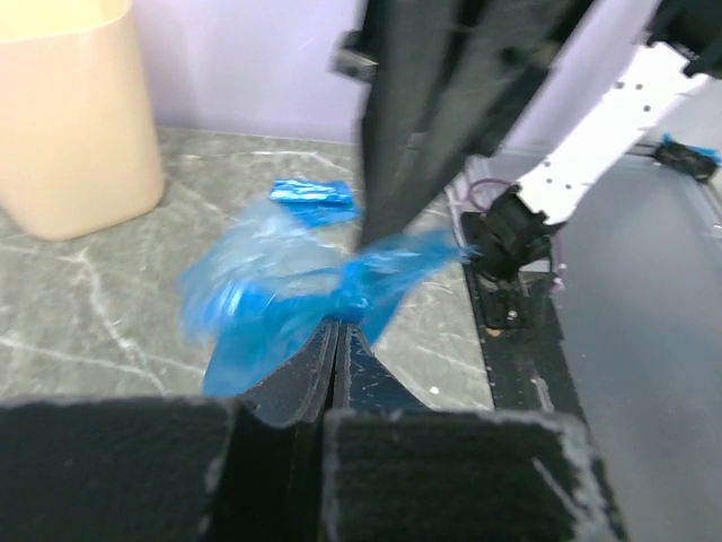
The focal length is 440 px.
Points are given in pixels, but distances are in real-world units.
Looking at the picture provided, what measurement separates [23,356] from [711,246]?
103.9 cm

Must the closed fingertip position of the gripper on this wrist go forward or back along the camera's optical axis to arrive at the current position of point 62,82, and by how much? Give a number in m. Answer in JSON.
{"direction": "forward", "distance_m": 0.248}

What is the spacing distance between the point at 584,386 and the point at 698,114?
64.7cm

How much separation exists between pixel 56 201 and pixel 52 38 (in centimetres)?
19.7

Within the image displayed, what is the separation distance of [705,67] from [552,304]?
34.1 cm

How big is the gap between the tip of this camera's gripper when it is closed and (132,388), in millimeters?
420

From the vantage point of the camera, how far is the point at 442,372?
1.815 feet

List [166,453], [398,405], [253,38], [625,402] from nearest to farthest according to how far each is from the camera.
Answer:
[166,453], [398,405], [625,402], [253,38]

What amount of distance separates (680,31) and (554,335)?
37.2 cm

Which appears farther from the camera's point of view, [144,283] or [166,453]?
[144,283]

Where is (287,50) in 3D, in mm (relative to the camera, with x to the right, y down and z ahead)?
(-107, -330, 649)

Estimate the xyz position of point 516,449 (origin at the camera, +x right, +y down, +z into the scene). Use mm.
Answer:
(11, 13, 32)

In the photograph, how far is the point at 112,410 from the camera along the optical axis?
1.34 inches

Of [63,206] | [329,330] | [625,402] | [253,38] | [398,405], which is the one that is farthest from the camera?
[253,38]

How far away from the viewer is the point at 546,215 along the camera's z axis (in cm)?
51.5

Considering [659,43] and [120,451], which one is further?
[659,43]

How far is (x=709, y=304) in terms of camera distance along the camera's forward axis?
69.5cm

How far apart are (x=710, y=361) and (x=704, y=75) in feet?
1.45

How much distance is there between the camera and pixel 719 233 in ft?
2.61

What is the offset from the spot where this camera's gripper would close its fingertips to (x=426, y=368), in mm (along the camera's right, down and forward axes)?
(90, 101, 402)

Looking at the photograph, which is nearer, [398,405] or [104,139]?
[398,405]

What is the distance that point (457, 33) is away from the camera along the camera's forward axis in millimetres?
127

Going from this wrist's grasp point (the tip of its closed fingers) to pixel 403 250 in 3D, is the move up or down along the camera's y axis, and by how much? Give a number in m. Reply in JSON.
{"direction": "up", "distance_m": 0.026}

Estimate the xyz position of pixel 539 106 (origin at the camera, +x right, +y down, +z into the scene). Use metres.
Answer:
(0.318, -0.294, 0.773)

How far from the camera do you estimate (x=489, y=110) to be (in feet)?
0.44

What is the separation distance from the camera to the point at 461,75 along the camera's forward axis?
0.428 feet

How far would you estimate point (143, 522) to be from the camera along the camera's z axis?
0.03 metres
